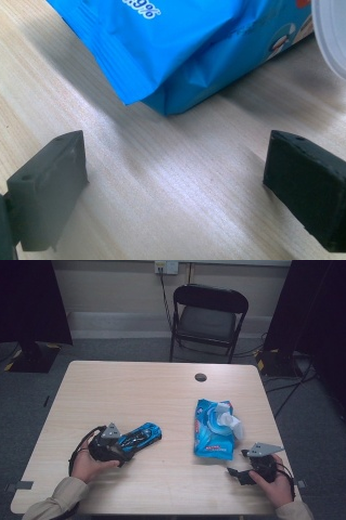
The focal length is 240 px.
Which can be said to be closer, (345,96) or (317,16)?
(317,16)

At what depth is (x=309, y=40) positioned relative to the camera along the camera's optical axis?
0.151 m

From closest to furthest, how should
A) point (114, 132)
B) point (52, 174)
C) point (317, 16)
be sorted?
point (52, 174) → point (317, 16) → point (114, 132)

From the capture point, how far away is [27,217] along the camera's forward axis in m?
0.058

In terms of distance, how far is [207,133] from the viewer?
0.115 metres

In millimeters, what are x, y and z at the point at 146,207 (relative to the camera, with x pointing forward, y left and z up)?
(97, 11, -32)

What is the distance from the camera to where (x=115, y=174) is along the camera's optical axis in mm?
103

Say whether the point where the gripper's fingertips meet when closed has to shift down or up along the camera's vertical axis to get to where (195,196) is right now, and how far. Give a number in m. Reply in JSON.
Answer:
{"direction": "down", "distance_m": 0.022}

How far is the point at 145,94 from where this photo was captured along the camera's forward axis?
8.3 centimetres

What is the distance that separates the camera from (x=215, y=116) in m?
0.120

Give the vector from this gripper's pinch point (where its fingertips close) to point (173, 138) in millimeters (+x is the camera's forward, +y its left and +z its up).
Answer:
(0, 0, 2)

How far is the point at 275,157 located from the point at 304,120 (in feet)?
0.164

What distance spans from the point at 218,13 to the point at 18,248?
0.105 metres

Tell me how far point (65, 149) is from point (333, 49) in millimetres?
101

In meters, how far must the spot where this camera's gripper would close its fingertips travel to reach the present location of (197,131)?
0.013

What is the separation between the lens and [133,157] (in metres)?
0.107

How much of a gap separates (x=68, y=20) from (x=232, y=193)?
108 mm

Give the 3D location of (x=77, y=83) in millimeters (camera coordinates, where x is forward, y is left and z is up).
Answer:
(126, 53, 25)

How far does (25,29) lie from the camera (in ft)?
0.475

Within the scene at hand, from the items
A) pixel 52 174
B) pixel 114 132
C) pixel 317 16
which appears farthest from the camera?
pixel 114 132

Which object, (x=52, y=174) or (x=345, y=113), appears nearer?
(x=52, y=174)

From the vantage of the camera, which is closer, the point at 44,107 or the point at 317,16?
the point at 317,16

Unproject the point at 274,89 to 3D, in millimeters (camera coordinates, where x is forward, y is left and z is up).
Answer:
(131, -54, 22)

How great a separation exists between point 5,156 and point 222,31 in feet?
0.357

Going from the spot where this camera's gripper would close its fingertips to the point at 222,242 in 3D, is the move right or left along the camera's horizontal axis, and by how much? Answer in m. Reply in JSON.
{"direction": "right", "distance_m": 0.019}

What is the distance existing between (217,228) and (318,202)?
0.040m

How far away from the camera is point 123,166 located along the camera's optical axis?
4.12 inches
